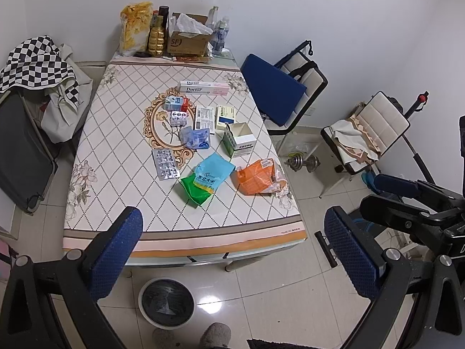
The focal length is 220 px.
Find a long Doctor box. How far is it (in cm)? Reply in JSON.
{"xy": [204, 87], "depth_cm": 88.4}
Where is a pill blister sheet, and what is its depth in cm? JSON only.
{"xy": [165, 165], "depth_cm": 62.4}
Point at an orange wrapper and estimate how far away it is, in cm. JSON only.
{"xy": [256, 175], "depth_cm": 61.6}
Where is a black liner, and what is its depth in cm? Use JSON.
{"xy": [167, 302], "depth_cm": 85.0}
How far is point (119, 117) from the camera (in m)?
0.691
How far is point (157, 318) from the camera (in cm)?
70.9
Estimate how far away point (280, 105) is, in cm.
133.9
